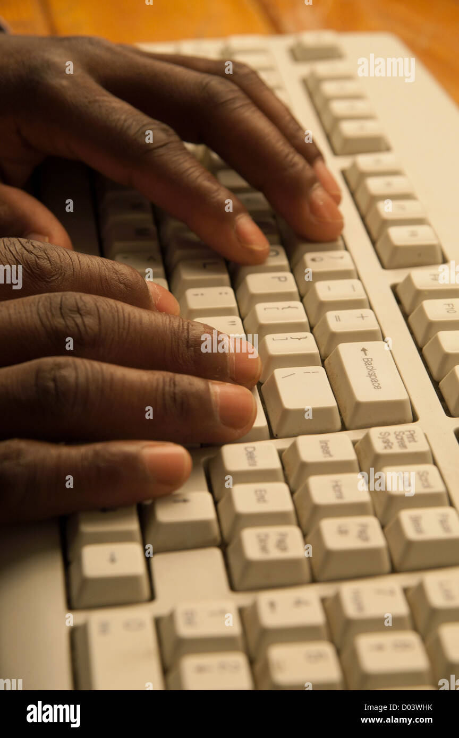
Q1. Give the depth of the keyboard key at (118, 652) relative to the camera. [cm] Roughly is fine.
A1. 22 centimetres

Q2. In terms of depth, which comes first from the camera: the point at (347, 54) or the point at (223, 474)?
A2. the point at (223, 474)

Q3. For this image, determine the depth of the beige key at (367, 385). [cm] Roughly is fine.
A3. 26 centimetres

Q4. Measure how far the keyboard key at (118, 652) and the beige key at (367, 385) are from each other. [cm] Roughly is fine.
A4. 9 centimetres

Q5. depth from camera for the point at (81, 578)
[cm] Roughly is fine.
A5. 23 centimetres

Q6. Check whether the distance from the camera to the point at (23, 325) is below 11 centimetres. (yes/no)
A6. no

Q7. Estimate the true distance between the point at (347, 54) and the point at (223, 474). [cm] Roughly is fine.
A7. 19 centimetres

